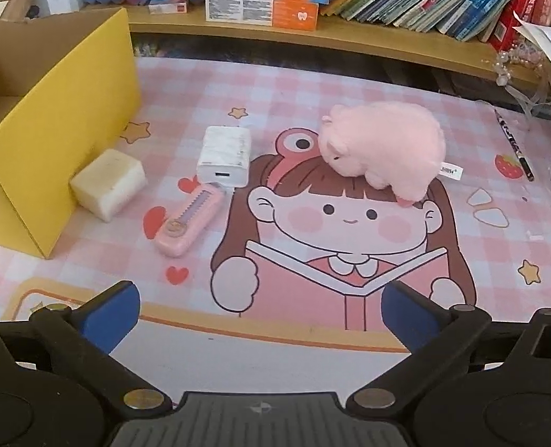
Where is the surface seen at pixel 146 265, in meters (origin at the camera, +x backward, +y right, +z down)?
(-0.282, -0.096, 0.033)

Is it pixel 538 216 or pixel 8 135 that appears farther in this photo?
pixel 538 216

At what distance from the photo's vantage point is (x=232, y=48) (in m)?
0.57

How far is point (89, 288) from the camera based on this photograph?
266 millimetres

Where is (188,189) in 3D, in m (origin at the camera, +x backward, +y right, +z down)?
(-0.331, -0.075, -0.029)

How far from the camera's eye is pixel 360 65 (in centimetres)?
58.4

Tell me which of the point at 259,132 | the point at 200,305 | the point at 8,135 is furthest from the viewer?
the point at 259,132

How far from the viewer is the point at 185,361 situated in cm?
24.0

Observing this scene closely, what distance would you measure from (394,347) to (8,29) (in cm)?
49.6

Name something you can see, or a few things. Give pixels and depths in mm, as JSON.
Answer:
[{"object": "pink utility knife", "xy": [187, 222], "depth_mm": 290}, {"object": "pen", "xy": [513, 146], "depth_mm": 394}, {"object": "white charger", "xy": [225, 155], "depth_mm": 320}, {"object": "pink plush pig", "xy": [382, 149], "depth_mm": 300}, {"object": "cream sponge block", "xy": [109, 184], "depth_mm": 291}, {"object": "bookshelf", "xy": [376, 31], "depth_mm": 466}]

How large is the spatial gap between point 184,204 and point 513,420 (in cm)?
28.1

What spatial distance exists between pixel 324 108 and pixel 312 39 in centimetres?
11.0

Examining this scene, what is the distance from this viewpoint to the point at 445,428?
0.157 feet

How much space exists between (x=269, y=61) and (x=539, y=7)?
1.375 feet

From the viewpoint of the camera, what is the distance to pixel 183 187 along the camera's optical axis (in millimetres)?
333

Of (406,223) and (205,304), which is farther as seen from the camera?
(406,223)

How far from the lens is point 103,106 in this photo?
0.32 metres

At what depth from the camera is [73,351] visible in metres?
0.07
